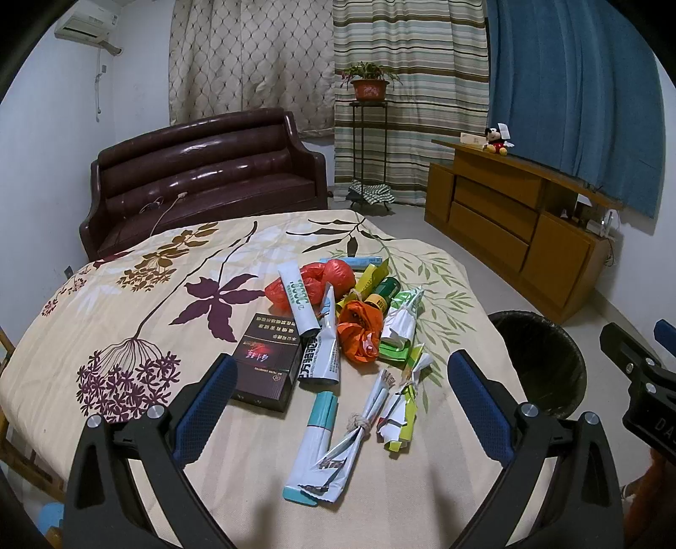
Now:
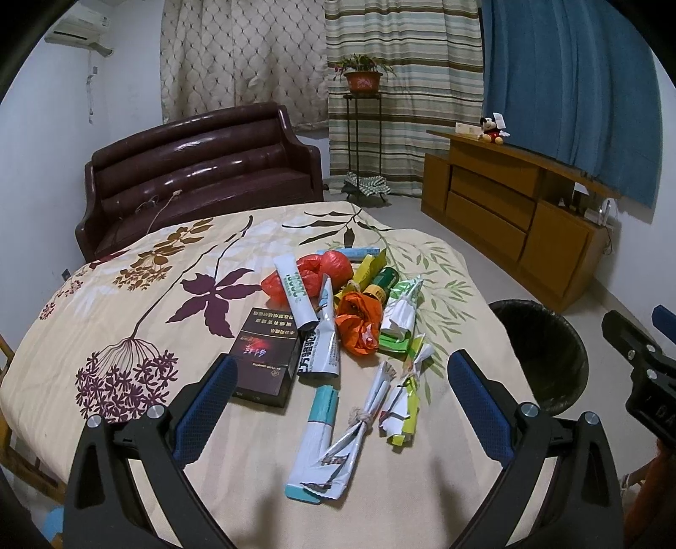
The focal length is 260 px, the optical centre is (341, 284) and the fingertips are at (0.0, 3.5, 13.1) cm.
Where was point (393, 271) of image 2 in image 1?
[394, 281]
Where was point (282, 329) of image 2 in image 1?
[285, 335]
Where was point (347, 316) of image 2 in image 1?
[349, 324]
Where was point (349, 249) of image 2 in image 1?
[352, 258]
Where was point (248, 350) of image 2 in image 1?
[250, 355]
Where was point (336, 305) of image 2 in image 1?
[338, 314]
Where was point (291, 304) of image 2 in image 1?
[294, 311]
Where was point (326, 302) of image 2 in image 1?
[328, 310]
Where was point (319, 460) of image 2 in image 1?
[317, 464]
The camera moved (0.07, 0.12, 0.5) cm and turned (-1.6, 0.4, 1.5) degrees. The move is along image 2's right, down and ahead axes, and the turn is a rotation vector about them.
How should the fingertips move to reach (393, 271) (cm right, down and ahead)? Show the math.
Same point in image 1: (394, 281)
Lens distortion: small
With the camera's turn undone = (394, 281) rotated by (1.6, -0.4, -1.5) degrees = (392, 272)
Shift in x = 392 − 393 = -1 px, too small to triangulate
Estimated depth ≈ 28.6 cm
Right of the camera = (x − centre x) × depth / focal length = (393 − 341) × 28.6 / 260 = 5.7 cm
Down from the camera = (y − centre y) × depth / focal length = (271 − 284) × 28.6 / 260 = -1.4 cm
Offset = (right, down, depth) − fingertips = (5.7, -1.4, 28.6) − (0.0, 3.5, 13.1) = (5.7, -4.9, 15.5) cm
If I closed now, would that point be between the fingertips? no
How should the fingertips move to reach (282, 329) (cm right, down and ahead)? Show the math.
Same point in image 1: (285, 335)
Lens distortion: small
With the camera's turn undone = (285, 335) rotated by (1.6, -0.4, -1.5) degrees = (285, 329)
Shift in x = 285 − 282 = 3 px, too small to triangulate
Estimated depth ≈ 22.1 cm
Right of the camera ≈ -5.2 cm
Down from the camera ≈ 4.0 cm
Offset = (right, down, depth) − fingertips = (-5.2, 4.0, 22.1) − (0.0, 3.5, 13.1) = (-5.2, 0.5, 9.0) cm
If I closed now, would that point be between the fingertips? no
